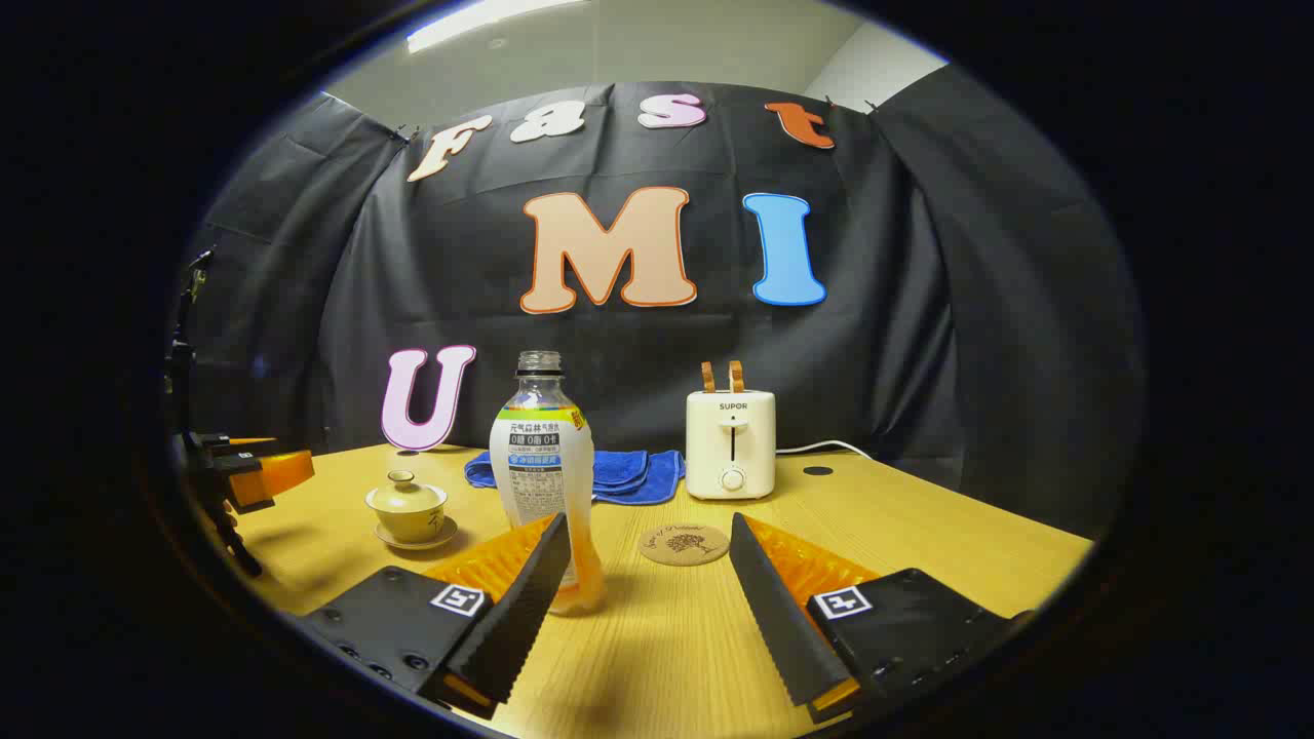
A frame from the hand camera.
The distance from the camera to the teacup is 218 millimeters.
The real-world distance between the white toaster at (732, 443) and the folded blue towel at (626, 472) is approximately 201 millimeters.
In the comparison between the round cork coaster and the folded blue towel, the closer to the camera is the round cork coaster.
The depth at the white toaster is 428 millimeters.
